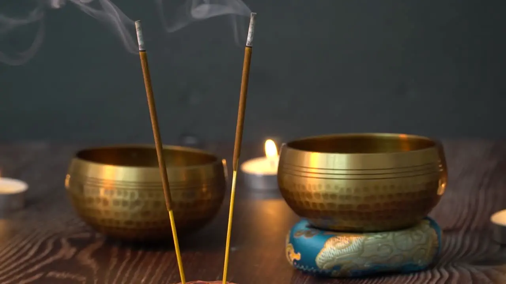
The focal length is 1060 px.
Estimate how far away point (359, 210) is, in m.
0.668
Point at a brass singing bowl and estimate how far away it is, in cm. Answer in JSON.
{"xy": [363, 180], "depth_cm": 66.5}
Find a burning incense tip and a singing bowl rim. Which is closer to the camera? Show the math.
Burning incense tip: at (251, 30), depth ~ 58.2 cm
Singing bowl rim: at (365, 135), depth ~ 77.3 cm
Depths: 58.2 < 77.3
Closer: burning incense tip
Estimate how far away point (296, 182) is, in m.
0.684
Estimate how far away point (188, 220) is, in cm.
73.3
